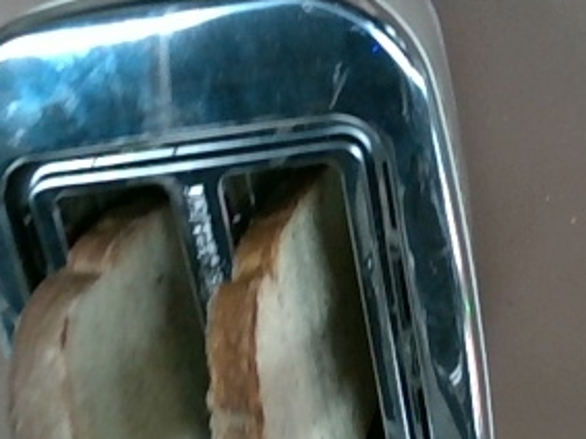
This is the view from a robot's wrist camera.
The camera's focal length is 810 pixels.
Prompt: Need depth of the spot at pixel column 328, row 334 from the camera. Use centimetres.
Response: 25.2cm

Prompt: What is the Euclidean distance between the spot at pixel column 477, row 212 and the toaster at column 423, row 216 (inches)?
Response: 7.6in

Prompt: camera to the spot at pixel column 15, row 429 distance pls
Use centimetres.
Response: 22.6cm

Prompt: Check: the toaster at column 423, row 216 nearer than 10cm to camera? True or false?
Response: False

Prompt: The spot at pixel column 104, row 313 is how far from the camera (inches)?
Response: 9.4in

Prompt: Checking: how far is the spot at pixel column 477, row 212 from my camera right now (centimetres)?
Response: 41.7cm

